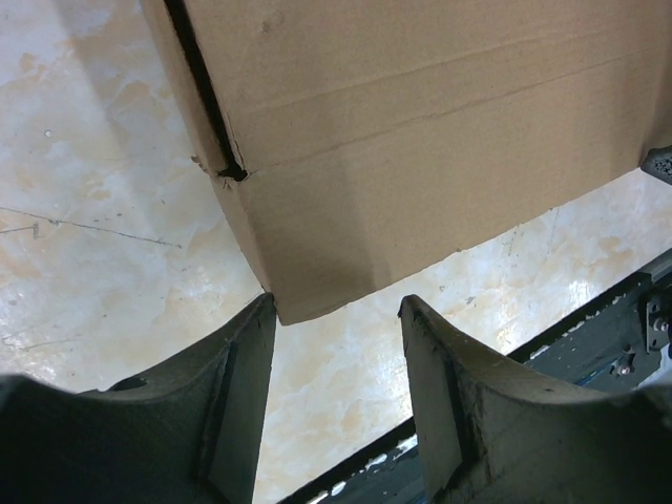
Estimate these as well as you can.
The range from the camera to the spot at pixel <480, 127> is 0.156m.
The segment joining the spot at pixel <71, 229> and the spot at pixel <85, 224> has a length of 0.006m.
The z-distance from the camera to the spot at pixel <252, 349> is 0.110m.
